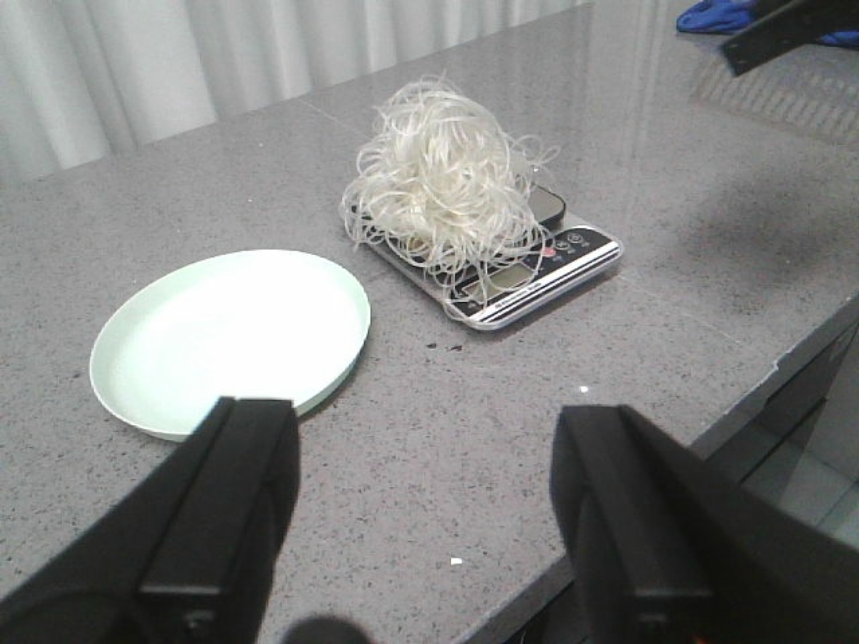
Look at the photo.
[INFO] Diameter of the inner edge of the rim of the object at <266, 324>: 0.171 m
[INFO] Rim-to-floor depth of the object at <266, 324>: 0.016 m
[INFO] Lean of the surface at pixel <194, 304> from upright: 84°
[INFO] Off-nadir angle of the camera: 50°
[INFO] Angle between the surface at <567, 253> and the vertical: 88°
